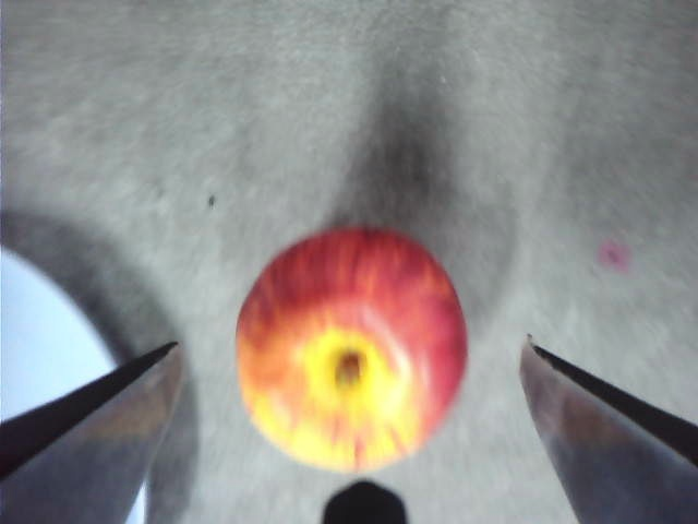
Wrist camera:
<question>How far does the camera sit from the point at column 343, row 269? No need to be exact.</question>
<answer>About 14 centimeters</answer>
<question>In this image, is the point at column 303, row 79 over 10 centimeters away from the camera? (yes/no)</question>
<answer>Yes</answer>
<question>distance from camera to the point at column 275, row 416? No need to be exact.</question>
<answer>About 14 centimeters</answer>
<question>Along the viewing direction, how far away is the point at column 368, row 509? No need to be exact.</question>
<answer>About 21 centimeters</answer>
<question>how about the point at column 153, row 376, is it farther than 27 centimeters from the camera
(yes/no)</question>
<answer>No</answer>
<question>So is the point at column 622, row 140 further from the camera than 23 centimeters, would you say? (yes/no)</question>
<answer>No</answer>
